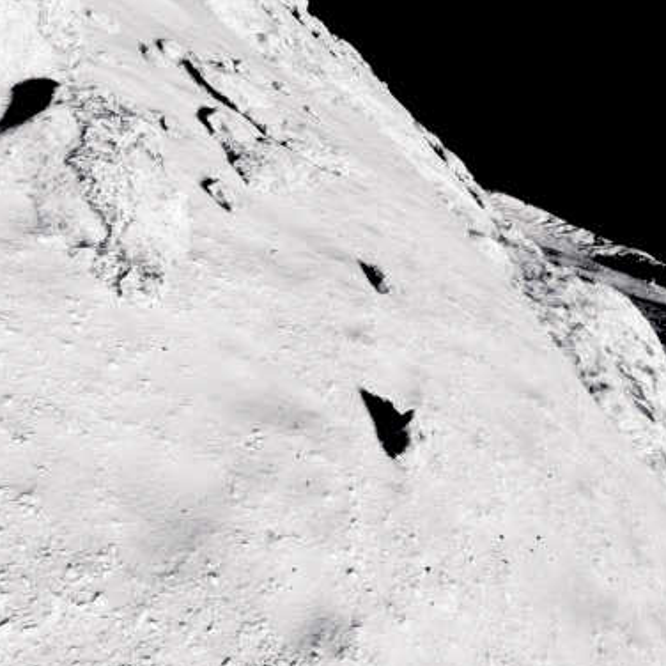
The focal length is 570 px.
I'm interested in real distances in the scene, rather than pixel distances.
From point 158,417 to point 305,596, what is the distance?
178cm

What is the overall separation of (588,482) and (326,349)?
197 inches

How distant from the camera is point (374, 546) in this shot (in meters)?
5.04

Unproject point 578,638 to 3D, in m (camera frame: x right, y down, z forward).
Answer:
(2.55, 3.14, 5.70)

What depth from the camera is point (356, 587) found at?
460 centimetres

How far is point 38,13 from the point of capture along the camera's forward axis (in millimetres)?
7016

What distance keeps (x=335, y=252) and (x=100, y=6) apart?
6.73m

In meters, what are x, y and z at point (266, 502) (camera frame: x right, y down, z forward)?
(-0.50, 1.35, 4.73)

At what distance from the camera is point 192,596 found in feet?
12.5

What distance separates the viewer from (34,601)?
334cm

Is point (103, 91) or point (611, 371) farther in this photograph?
point (611, 371)

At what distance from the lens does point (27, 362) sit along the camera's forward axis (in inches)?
177

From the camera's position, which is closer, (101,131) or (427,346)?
(101,131)

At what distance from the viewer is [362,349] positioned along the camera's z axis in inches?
295

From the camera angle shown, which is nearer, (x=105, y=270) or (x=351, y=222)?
(x=105, y=270)

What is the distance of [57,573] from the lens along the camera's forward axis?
138 inches

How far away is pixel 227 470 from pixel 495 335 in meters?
7.61

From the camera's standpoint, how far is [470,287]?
12.5 meters

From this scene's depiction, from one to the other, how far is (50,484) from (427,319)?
22.1 ft

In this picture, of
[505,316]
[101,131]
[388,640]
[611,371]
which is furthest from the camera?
[611,371]

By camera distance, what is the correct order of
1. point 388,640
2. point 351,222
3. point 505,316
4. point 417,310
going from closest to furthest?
point 388,640
point 417,310
point 351,222
point 505,316

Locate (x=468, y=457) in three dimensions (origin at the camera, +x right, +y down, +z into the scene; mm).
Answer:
(1741, 1567, 7061)

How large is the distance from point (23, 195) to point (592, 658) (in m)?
7.23
